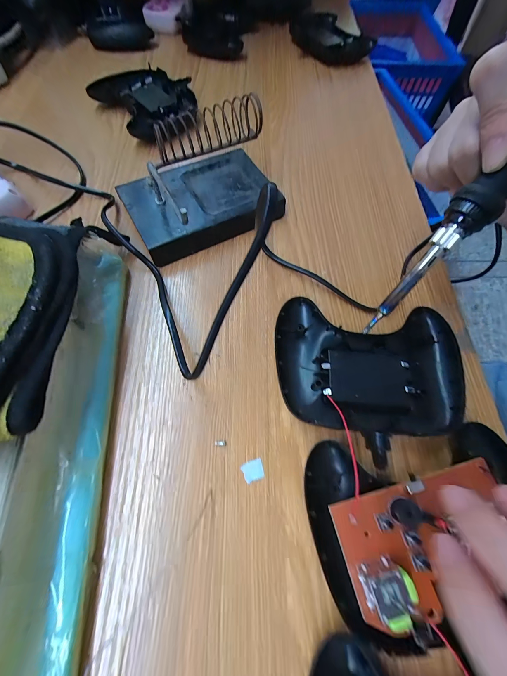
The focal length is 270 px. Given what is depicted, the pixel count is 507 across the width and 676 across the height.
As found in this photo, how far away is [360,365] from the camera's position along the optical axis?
0.603 feet

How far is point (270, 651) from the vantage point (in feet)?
0.438

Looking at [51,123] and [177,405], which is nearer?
[177,405]

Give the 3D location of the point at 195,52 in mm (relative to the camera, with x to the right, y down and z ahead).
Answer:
(-82, -403, 382)

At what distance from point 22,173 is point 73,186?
0.071 metres

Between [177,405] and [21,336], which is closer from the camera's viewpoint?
[21,336]

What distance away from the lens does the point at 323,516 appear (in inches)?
5.57

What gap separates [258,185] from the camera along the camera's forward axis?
0.813ft

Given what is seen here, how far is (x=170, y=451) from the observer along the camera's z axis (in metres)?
0.169

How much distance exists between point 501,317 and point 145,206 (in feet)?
1.643

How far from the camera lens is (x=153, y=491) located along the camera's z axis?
16.0cm

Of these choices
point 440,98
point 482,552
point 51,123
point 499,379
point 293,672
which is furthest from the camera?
point 440,98

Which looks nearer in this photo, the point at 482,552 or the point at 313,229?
the point at 482,552

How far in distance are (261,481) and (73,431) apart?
11.4 centimetres

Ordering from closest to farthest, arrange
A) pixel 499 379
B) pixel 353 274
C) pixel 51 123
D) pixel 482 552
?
pixel 482 552
pixel 353 274
pixel 499 379
pixel 51 123

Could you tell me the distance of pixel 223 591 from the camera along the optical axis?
143 millimetres

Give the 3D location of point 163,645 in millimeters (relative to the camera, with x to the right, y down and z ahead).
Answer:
(-44, 150, 132)

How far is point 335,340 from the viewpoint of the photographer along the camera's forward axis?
0.193 m

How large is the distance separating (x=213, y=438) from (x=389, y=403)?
0.375ft

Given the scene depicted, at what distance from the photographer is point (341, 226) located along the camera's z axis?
257mm

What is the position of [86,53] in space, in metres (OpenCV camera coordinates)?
(-0.233, -0.397, 0.379)

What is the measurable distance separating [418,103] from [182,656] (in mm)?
1900

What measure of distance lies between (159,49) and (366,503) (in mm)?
590
